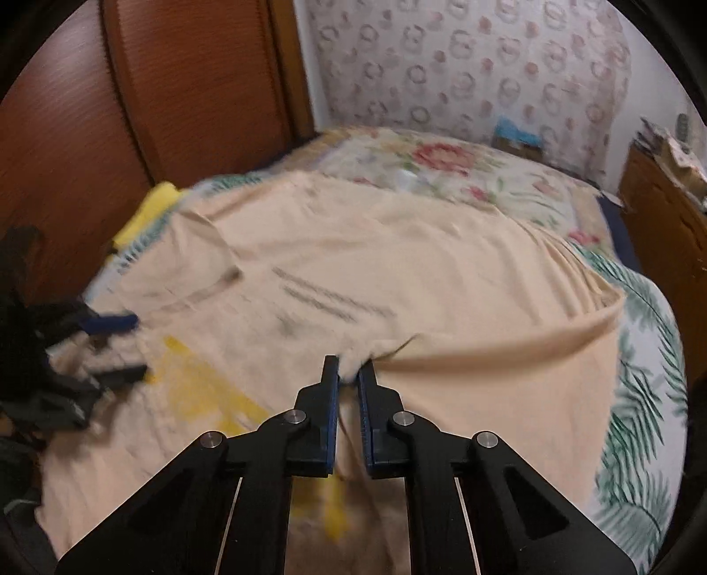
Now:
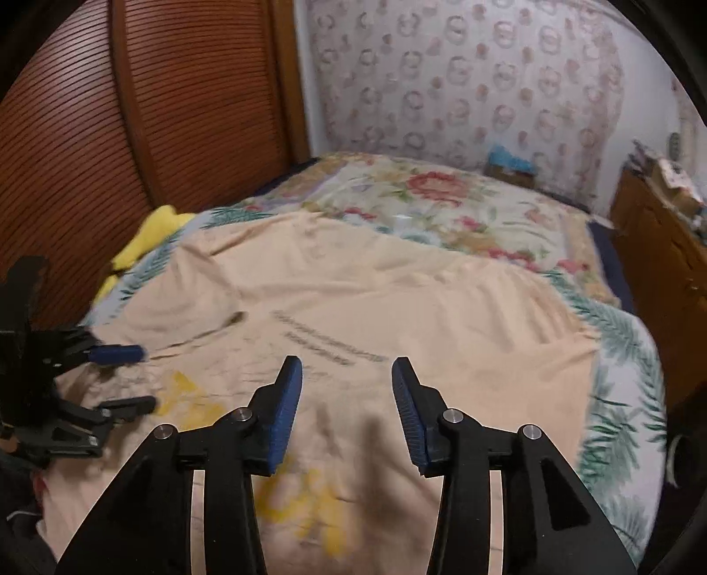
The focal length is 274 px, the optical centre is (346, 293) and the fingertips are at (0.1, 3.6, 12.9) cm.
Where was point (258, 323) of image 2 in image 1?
[254, 282]
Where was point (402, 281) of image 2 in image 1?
[409, 233]
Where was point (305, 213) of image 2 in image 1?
[307, 175]
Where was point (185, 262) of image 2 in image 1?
[182, 226]
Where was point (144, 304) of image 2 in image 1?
[140, 271]
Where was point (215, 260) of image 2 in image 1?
[212, 223]
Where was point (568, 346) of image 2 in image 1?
[589, 305]
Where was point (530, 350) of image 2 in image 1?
[550, 306]
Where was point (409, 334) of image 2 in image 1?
[418, 285]
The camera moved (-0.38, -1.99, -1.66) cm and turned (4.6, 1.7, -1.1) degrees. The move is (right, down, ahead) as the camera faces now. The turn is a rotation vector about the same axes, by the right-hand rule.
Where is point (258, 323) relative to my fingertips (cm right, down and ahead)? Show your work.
Match in image 1: (254, 282)
Lens distortion: too large to triangulate
Estimated depth ≈ 21.9 cm
Right of the camera ≈ -7.3 cm
Down from the camera ≈ 2.5 cm
From the fingertips = (right, down, depth) − fingertips = (-7.3, 2.5, 21.9) − (0.1, 3.6, 12.9) = (-7.4, -1.1, 9.0) cm
Is that point where the fingertips would close? no
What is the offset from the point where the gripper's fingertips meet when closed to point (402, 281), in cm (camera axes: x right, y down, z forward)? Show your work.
Match in image 1: (409, 233)
Lens distortion: small
Corrected for the turn = (409, 233) rotated by (-4.6, -1.7, 1.1) degrees = (401, 257)
Parallax in y = 257 − 281 = -24 px
Pixels from centre = 257 − 293 = -36 px
Depth = (focal length × move down − pixels from centre × move ahead) / parallax = (274 × (-1.99) − (-36) × (-1.66)) / (-24) = (-545.26 − 59.76) / (-24) = -605.02 / (-24) = 25.2 cm
Right of the camera = (x − centre x) × depth / focal length = (402 − 346) × 25.2 / 274 = 5.2 cm
Down from the camera = (y − centre y) × depth / focal length = (281 − 293) × 25.2 / 274 = -1.1 cm
From the fingertips = (right, down, depth) − fingertips = (5.2, -1.1, 25.2) − (0.1, 3.6, 12.9) = (5.1, -4.7, 12.3) cm
Is that point where the fingertips would close? no
